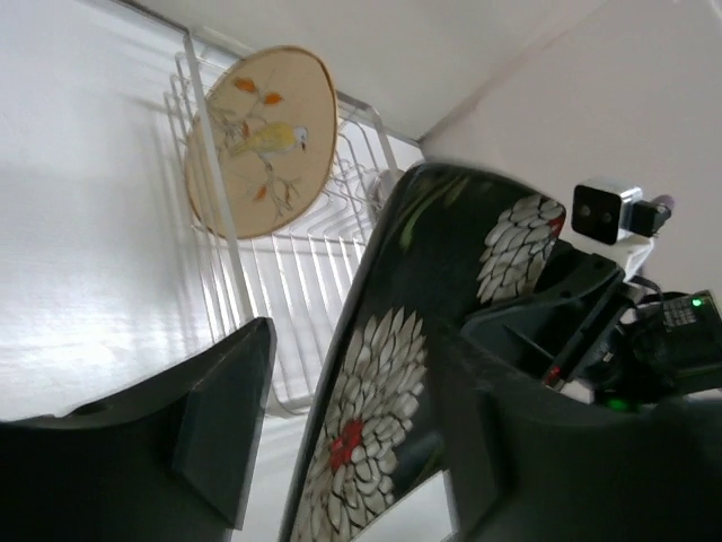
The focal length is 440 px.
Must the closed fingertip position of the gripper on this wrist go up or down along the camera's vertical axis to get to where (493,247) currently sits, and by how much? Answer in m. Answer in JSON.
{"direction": "up", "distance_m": 0.031}

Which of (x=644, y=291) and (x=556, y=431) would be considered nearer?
(x=556, y=431)

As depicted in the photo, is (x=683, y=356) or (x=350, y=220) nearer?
(x=683, y=356)

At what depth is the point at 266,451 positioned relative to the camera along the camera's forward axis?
44.3cm

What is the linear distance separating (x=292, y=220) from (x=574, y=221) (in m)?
0.242

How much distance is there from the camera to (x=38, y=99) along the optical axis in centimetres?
40.4

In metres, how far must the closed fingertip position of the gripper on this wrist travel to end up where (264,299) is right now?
0.379

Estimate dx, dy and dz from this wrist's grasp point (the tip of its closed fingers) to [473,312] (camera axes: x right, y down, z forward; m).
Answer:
(0.066, 0.003, 0.094)

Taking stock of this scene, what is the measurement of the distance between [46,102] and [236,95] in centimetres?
17.4

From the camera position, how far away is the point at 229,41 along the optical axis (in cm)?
64.2

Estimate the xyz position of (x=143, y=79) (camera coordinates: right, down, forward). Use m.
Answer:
(-0.254, -0.228, 0.503)

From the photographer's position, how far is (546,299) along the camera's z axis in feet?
0.916

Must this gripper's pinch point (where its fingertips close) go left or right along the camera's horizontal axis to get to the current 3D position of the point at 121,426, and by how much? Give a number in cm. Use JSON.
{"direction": "left", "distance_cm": 2.7}

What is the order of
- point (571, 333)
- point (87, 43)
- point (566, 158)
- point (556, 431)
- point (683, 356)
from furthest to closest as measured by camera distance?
point (566, 158) > point (87, 43) > point (683, 356) > point (571, 333) > point (556, 431)

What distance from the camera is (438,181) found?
6.16 inches

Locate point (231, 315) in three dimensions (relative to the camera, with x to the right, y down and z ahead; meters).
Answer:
(-0.141, 0.040, 0.469)

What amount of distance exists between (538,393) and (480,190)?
118mm

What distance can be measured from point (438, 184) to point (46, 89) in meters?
0.440

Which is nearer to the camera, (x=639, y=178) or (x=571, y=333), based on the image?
(x=571, y=333)

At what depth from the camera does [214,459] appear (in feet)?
0.303

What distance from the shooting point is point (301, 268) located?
22.70 inches

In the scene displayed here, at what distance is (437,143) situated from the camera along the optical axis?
1046 mm

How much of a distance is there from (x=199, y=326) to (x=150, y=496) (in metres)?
0.394

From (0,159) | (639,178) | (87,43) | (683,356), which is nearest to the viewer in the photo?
(683,356)

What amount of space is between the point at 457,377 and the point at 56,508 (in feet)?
0.246

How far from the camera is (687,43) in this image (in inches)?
27.92

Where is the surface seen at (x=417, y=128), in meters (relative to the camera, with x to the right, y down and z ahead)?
(0.124, -0.345, 1.018)
